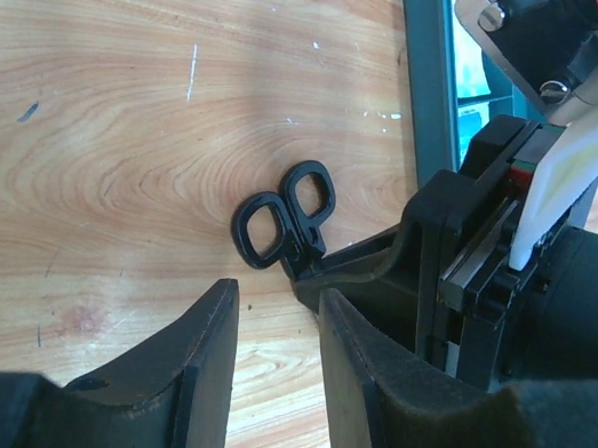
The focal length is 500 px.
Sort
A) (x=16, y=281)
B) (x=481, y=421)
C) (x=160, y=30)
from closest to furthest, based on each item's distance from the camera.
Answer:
(x=481, y=421) → (x=16, y=281) → (x=160, y=30)

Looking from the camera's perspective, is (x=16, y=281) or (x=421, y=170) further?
(x=421, y=170)

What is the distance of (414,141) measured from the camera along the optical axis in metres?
0.298

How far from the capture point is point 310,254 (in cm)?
24.0

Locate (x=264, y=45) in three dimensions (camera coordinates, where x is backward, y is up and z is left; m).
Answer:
(-0.219, 0.079, 0.015)

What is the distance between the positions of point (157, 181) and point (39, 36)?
63 millimetres

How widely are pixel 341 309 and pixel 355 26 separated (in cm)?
18.7

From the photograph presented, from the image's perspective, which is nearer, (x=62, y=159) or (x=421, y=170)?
(x=62, y=159)

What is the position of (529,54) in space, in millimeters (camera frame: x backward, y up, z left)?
(-115, 39, -53)

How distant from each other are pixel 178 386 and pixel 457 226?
0.280ft

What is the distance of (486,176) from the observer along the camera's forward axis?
14.1 centimetres

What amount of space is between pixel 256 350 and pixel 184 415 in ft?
0.548

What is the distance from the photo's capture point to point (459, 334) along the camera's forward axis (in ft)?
0.500

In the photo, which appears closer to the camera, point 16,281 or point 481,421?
point 481,421

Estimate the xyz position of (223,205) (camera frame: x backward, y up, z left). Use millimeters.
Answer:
(-212, 8, 33)

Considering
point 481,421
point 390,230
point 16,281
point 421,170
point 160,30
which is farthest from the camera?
point 421,170

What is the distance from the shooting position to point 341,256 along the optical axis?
0.232 m

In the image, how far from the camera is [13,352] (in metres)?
0.160

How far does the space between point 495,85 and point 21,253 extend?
29.3 cm

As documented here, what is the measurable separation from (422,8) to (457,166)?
8.8 centimetres

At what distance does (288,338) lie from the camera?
0.245 metres

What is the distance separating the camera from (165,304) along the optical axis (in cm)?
19.7

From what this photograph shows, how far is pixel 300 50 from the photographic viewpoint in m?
0.233
